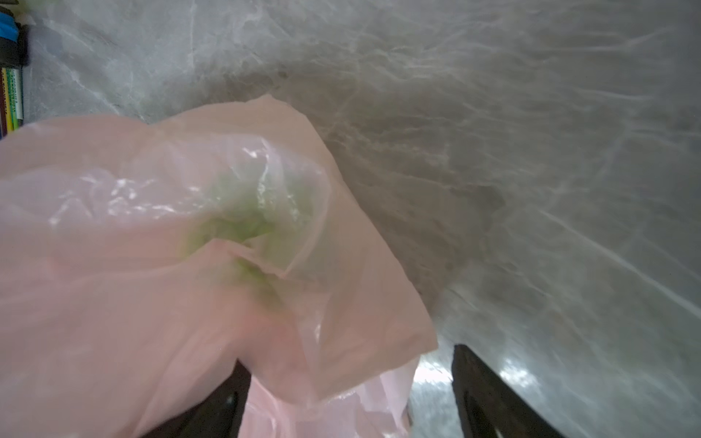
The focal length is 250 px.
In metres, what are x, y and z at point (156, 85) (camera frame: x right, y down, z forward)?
(-0.150, -0.097, 0.191)

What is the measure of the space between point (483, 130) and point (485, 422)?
0.358 feet

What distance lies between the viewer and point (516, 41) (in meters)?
0.11

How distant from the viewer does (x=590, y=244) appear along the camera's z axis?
4.11 inches

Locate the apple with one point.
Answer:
(242, 231)

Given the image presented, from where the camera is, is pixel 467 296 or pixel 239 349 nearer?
pixel 239 349

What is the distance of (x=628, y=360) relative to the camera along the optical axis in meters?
0.10

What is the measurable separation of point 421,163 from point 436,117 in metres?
0.02

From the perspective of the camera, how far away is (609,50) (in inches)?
3.96

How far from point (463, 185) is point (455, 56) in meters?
0.06

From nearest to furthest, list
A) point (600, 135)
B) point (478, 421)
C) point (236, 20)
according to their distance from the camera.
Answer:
point (478, 421) → point (600, 135) → point (236, 20)

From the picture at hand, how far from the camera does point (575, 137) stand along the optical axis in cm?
10.5

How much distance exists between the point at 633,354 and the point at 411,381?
0.09m

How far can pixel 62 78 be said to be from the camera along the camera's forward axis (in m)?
0.23

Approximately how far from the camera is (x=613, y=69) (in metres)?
0.10

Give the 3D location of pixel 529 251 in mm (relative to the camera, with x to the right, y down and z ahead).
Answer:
(82, 14, 112)

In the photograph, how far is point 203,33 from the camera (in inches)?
6.81

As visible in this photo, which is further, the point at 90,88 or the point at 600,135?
the point at 90,88
